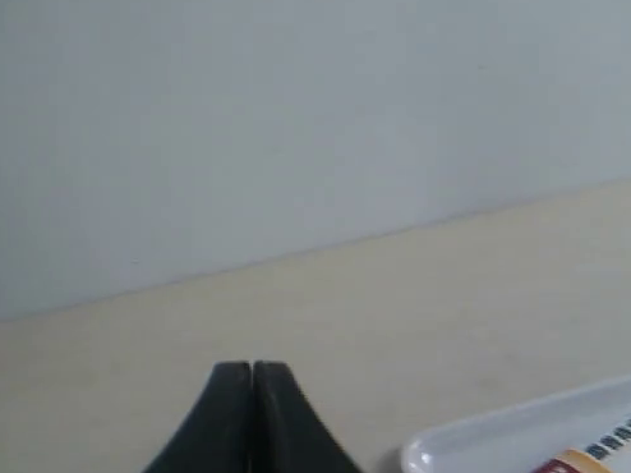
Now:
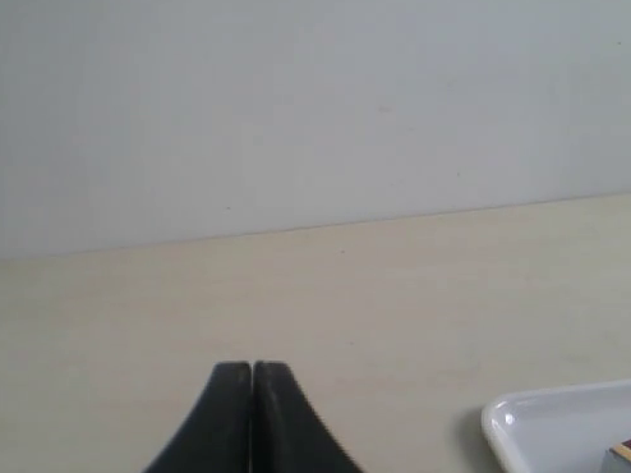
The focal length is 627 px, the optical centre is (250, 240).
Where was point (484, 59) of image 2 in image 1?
[372, 96]
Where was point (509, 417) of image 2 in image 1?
[425, 456]
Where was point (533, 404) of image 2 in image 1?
[447, 438]
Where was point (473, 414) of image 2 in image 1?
[392, 456]
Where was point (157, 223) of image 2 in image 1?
[67, 284]
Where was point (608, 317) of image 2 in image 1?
[510, 338]
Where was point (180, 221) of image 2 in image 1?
[91, 280]
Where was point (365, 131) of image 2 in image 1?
[268, 173]
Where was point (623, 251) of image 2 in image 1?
[519, 268]
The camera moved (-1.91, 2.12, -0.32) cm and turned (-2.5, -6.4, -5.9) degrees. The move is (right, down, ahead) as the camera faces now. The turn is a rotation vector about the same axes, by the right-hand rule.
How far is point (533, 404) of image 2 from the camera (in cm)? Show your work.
In image 1: (447, 438)
Lens distortion: small
With the camera's turn undone = (447, 438) rotated by (2.5, 6.4, 5.9) degrees = (503, 439)
Disparity in y = 439 - 404 = 35 px
Pixels from centre = 439 - 240 = 199 px
Depth = (focal length * move down - pixels from centre * move ahead) / disparity = (627 * 2.12 - 199 * (-0.32)) / 35 = (1329.24 - (-63.68)) / 35 = 1392.92 / 35 = 39.8 cm
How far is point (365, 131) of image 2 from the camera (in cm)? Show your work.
In image 1: (268, 173)
Lens distortion: small
With the camera's turn undone = (268, 173) rotated by (2.5, 6.4, 5.9) degrees = (347, 150)
Disparity in y = 150 - 131 = 19 px
Pixels from centre = 150 - 240 = -90 px
Depth = (focal length * move down - pixels from centre * move ahead) / disparity = (627 * 2.12 - (-90) * (-0.32)) / 19 = (1329.24 - 28.8) / 19 = 1300.44 / 19 = 68.4 cm
